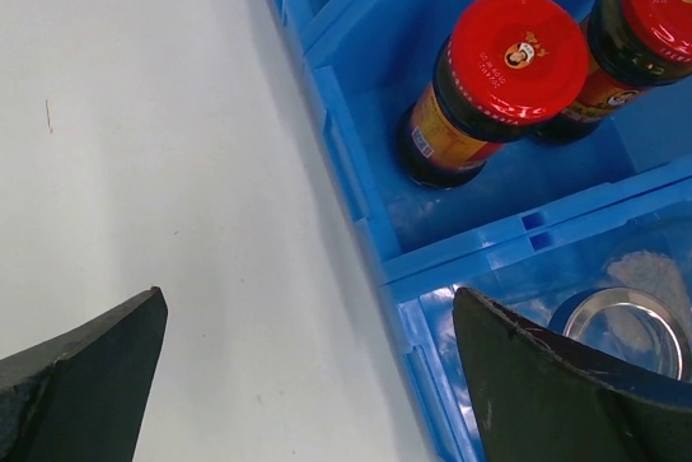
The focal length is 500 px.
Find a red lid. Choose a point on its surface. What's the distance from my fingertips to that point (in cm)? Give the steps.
Where the fingertips would meet: pixel (307, 301), depth: about 14.9 cm
Red lid: pixel (517, 50), depth: about 23.2 cm
Forward = object depth - fingertip depth = 23.2 - 14.9 = 8.3 cm
Right of the fingertips: about 9.7 cm
Down from the fingertips: about -10.8 cm
Distance = sqrt(forward^2 + right^2 + down^2) = sqrt(8.3^2 + 9.7^2 + (-10.8)^2) = 16.7 cm
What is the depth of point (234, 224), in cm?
34.5
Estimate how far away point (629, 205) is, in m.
0.251
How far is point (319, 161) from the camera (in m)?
0.359
